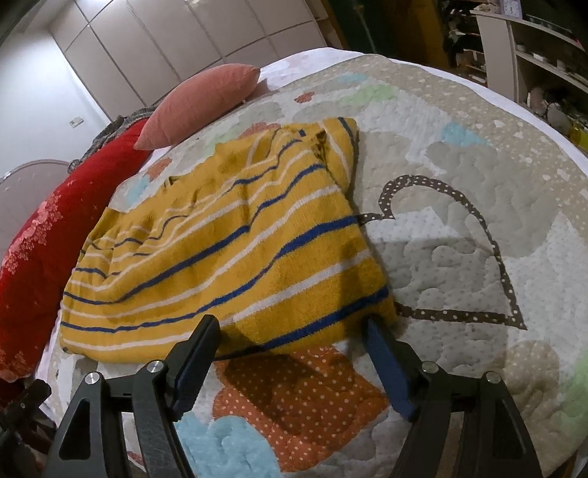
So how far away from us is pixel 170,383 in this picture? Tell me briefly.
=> Somewhere near 0.059 meters.
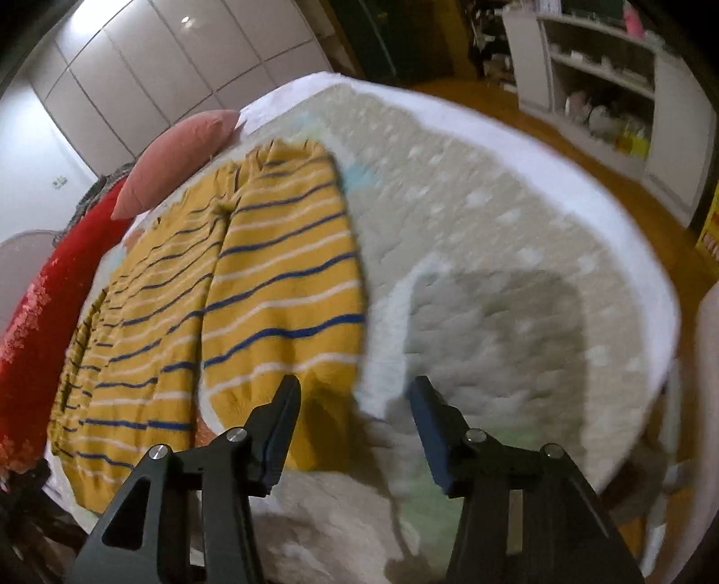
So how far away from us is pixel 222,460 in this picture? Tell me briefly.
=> Somewhere near 0.062 meters.
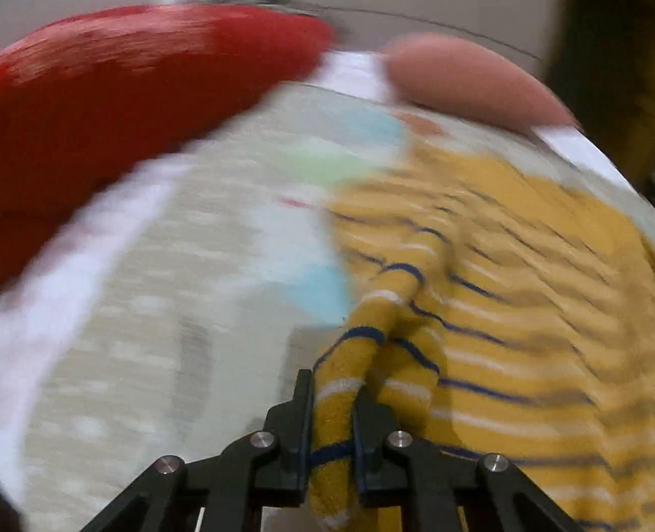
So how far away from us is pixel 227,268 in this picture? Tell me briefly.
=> Somewhere near 0.217 meters.
